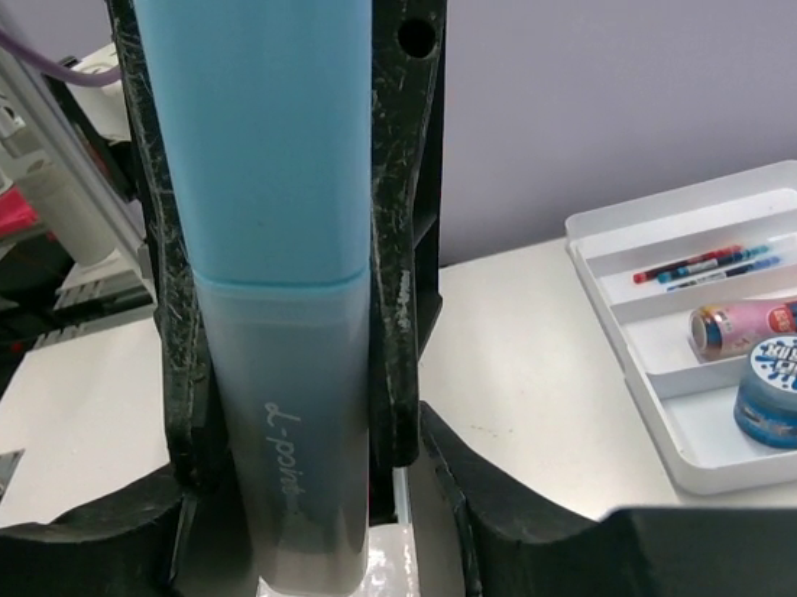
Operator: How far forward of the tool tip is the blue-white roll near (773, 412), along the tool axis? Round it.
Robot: 6 in.
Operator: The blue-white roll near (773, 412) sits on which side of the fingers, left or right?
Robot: Right.
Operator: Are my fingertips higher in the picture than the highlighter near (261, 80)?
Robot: No.
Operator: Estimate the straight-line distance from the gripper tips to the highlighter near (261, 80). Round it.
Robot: 4 in.
